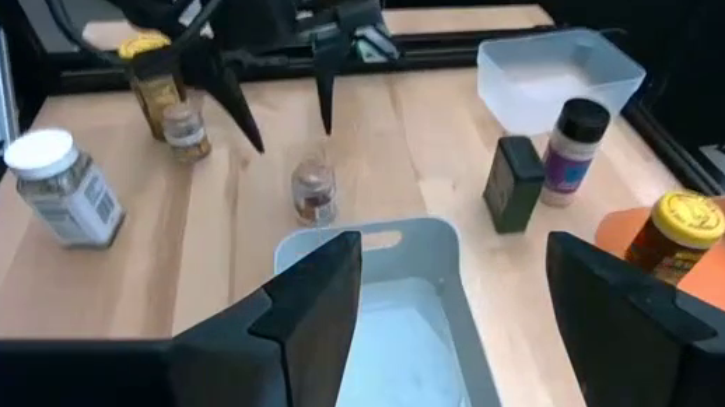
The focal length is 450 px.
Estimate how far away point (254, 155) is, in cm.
50.3
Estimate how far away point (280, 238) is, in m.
0.429
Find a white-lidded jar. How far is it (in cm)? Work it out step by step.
Position in the image: (63, 188)
Opposite edges: (21, 136), (111, 241)
Apparent span = √((111 − 21)² + (241 − 136)²) = 138 px
Actual span ≈ 11.1 cm
Depth = focal length × actual span ÷ apparent span = 450 × 11.1 ÷ 138 = 36.2 cm
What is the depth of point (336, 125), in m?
0.550
